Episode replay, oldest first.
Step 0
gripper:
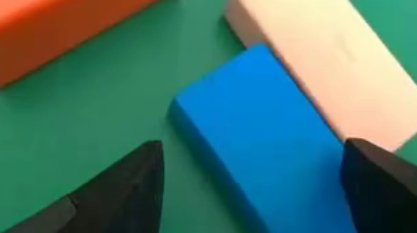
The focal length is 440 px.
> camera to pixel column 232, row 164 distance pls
Around 106 mm.
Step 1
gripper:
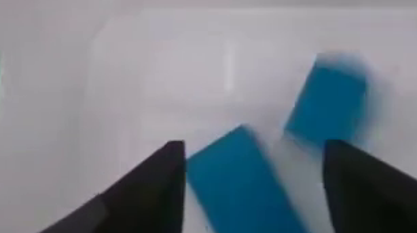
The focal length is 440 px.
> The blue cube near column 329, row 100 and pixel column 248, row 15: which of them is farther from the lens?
Pixel column 248, row 15.
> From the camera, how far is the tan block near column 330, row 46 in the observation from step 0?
Around 117 mm.
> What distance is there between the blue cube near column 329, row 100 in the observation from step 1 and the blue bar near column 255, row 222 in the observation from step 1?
Around 49 mm.
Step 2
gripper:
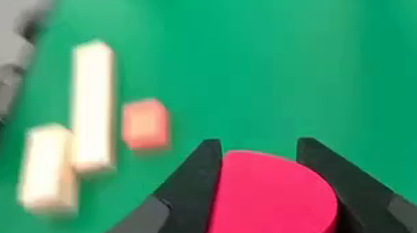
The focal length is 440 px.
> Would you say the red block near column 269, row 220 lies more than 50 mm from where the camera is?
Yes.
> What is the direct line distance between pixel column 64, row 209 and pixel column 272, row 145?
Around 165 mm.
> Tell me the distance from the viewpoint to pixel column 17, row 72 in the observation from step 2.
Around 448 mm.
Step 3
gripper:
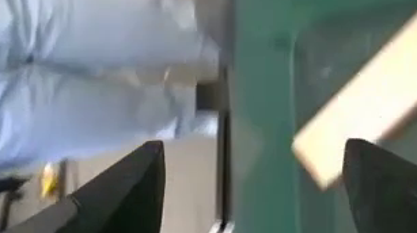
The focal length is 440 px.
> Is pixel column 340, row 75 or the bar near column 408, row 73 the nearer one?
The bar near column 408, row 73.
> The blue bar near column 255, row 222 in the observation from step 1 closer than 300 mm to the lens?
Yes.
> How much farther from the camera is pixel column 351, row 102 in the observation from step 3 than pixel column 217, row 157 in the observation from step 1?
64 mm.
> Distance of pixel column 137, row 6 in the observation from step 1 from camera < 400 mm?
Yes.
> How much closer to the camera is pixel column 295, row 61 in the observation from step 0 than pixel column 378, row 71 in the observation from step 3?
101 mm.
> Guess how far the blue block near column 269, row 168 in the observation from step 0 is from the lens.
Around 107 mm.
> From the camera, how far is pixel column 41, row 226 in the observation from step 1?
Around 171 mm.
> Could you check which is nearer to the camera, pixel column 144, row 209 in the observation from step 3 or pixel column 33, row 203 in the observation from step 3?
Pixel column 144, row 209 in the observation from step 3.
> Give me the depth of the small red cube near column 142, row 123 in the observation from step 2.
Around 348 mm.
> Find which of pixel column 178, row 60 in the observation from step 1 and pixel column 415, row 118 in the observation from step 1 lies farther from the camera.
Pixel column 178, row 60 in the observation from step 1.
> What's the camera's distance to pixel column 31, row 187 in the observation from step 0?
Around 108 mm.
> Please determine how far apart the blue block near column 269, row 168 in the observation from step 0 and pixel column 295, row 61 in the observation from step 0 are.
Around 29 mm.
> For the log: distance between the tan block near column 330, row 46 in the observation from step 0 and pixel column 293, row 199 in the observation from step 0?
Around 42 mm.
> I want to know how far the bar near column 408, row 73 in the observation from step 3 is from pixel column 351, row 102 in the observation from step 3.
Around 31 mm.
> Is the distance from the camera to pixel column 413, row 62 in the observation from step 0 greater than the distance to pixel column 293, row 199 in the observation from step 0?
Yes.
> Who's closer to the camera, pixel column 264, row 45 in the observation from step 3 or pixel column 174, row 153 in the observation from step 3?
Pixel column 264, row 45 in the observation from step 3.
